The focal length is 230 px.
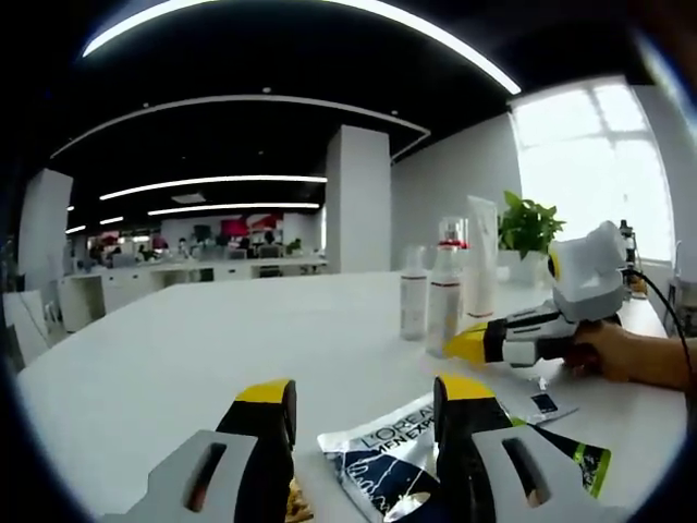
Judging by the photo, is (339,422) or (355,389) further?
(355,389)

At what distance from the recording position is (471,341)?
7.63 inches

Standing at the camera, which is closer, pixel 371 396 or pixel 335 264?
pixel 371 396

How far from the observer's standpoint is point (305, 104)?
213.8 cm

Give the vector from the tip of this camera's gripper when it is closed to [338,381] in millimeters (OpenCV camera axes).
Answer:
(-17, 47, 70)

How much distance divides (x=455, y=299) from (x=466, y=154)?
9.523 ft

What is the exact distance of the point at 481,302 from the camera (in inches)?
10.58

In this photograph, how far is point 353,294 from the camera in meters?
0.608

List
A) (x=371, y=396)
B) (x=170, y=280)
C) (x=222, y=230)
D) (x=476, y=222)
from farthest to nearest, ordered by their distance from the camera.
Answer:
1. (x=222, y=230)
2. (x=170, y=280)
3. (x=476, y=222)
4. (x=371, y=396)

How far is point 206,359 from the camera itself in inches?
8.24

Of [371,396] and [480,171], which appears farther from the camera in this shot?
[480,171]

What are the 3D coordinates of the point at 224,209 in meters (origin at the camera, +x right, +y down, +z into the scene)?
(-3.029, -1.468, 4.412)

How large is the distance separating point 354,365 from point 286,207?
5155 mm

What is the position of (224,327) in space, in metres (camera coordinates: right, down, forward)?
(-0.216, 0.084, 0.319)

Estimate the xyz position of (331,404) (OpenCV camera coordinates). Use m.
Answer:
(-0.022, 0.101, 0.160)

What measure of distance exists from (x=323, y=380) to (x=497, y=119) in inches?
117.36

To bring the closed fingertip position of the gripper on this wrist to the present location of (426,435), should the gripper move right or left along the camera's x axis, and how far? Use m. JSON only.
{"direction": "right", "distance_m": 0.046}

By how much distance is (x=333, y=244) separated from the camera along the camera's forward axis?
9.291 ft

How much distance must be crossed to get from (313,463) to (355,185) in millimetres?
2831

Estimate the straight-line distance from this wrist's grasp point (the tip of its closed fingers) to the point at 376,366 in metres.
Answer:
0.110

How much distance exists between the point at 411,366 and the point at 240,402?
0.596ft

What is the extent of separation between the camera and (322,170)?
403.5 centimetres

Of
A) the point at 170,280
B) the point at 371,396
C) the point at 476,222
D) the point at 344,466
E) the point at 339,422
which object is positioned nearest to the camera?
the point at 344,466

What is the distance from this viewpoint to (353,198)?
105.25 inches

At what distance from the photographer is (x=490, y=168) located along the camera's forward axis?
2.085m

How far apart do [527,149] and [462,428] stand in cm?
266.8

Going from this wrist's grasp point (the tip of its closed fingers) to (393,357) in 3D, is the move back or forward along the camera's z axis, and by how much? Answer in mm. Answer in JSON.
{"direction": "forward", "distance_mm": 119}
